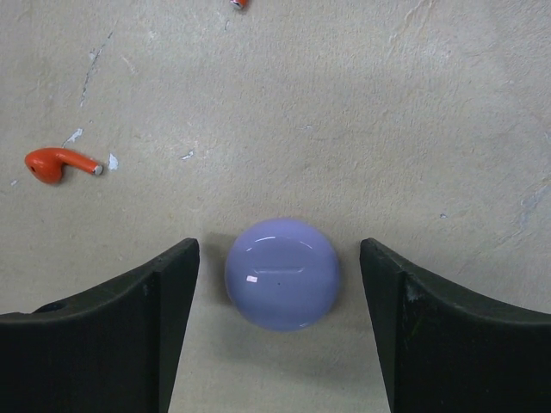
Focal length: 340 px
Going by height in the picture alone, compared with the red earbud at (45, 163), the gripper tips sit lower.
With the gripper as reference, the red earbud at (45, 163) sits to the left.
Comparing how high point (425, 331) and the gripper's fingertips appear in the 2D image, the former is lower.
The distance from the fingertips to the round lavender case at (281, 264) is 1.4 cm.
